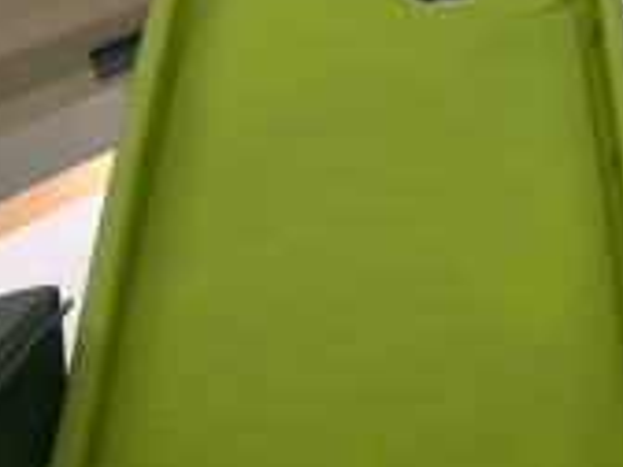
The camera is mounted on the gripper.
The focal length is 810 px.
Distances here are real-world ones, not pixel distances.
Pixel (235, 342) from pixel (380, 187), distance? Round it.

Best guess: 3 centimeters.

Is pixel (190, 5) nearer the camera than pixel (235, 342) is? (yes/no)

No

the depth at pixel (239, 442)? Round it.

Roughly 9 centimeters.

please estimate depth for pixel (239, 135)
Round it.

Its depth is about 12 centimeters.

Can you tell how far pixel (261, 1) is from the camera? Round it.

Depth: 14 centimeters.

